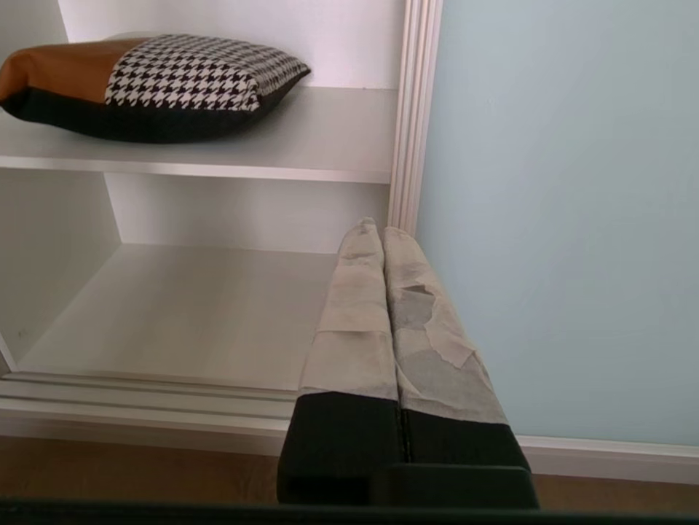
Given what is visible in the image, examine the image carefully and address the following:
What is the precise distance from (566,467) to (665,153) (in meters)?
0.60

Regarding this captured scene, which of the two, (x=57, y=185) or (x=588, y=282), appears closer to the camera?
(x=588, y=282)

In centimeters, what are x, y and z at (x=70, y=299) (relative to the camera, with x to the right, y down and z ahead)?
(-67.8, 9.0, 111.9)

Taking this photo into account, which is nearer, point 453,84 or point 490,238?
point 453,84

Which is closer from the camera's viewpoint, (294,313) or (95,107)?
(95,107)

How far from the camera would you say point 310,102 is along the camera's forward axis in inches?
37.24

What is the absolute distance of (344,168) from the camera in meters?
0.68

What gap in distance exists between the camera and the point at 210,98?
66.0 centimetres

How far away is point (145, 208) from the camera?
1261 mm

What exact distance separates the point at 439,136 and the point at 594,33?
187 mm

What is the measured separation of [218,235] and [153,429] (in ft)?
1.83

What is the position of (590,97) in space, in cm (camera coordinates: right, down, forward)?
(27.0, -18.5, 53.3)

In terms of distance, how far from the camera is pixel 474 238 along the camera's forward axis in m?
0.64

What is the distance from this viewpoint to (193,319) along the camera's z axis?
108.5cm

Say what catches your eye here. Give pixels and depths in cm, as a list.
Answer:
- sliding track (144,402): 91.4 cm

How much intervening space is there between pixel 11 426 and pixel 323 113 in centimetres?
88.3

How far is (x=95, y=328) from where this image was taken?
1057mm

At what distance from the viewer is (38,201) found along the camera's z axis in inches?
38.67
